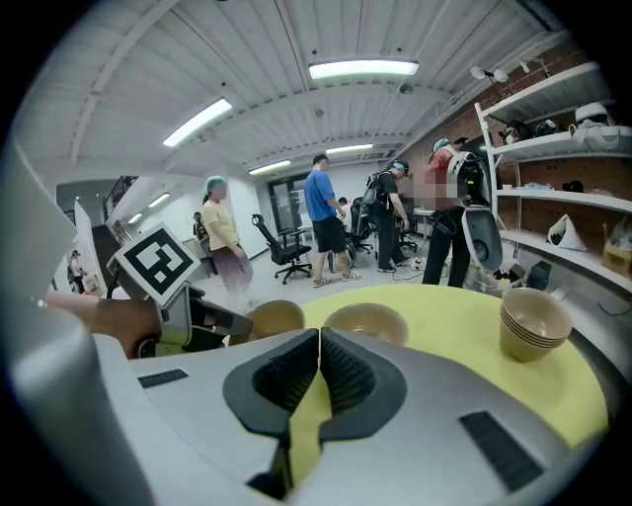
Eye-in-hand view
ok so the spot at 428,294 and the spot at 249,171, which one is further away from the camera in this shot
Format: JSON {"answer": "spot at 249,171"}
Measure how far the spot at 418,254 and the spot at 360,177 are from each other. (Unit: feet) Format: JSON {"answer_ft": 12.9}
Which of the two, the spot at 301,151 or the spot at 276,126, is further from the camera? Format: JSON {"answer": "spot at 301,151"}
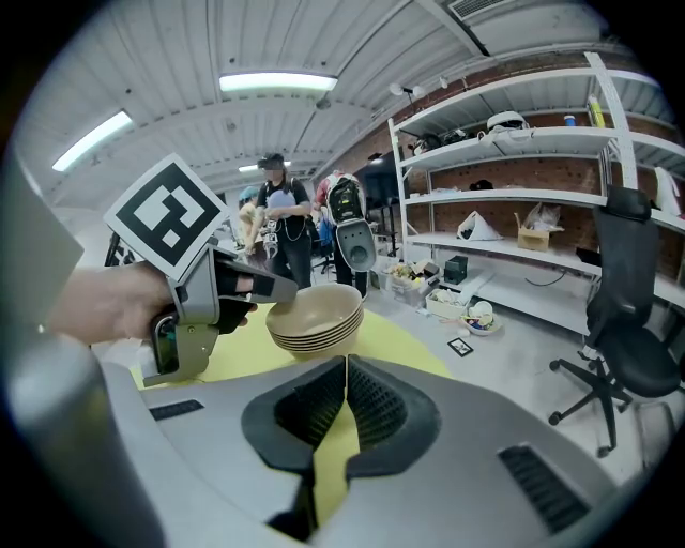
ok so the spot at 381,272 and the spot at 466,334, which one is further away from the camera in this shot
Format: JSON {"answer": "spot at 381,272"}
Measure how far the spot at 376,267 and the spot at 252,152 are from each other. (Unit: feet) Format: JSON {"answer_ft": 13.3}
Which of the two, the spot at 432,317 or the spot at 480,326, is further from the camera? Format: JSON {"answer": "spot at 432,317"}
